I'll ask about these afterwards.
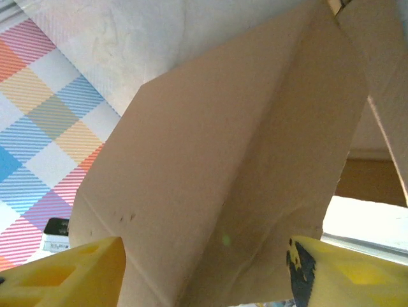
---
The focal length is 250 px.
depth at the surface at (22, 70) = 61.9 cm
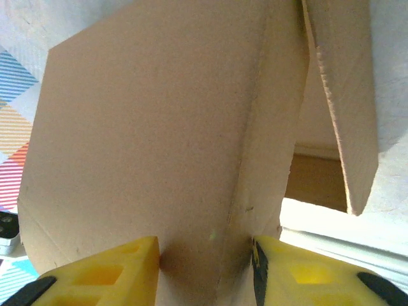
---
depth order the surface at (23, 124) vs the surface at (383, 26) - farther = The surface at (23, 124)
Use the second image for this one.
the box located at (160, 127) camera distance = 10.9 cm
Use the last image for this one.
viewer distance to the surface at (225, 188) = 8.2 cm
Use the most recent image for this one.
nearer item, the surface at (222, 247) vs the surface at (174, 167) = The surface at (222, 247)
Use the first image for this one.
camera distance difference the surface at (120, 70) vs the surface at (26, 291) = 41.4 cm
